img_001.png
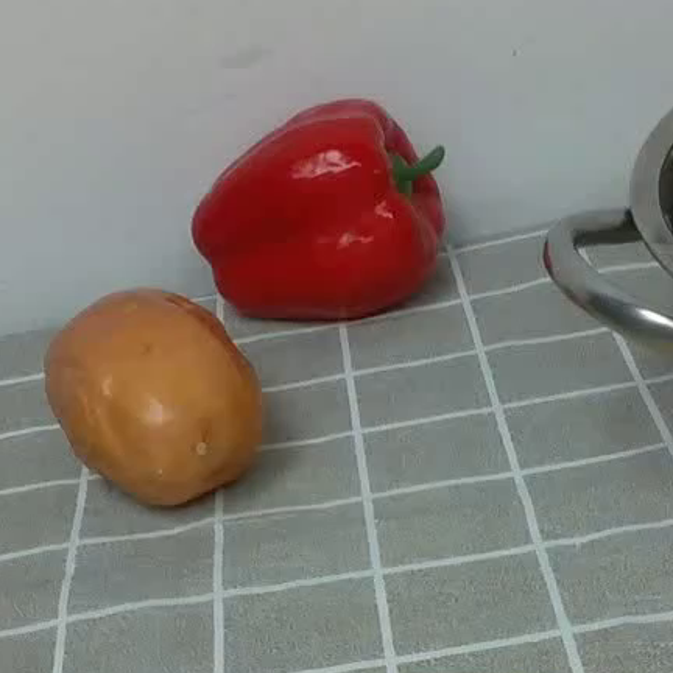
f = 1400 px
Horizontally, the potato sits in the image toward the left.
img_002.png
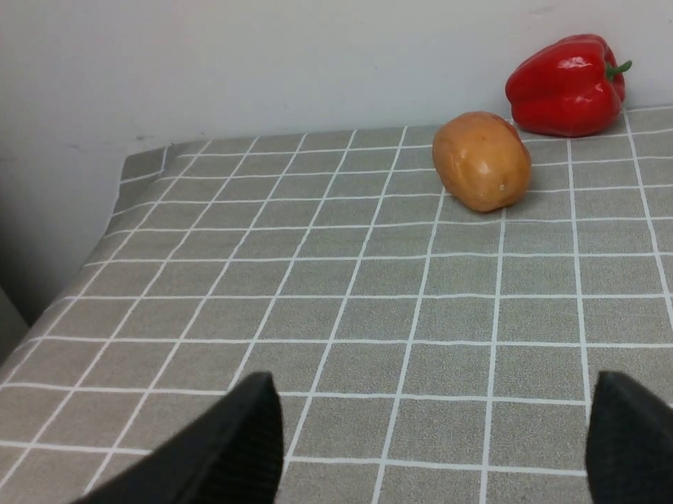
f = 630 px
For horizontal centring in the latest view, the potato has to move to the left.
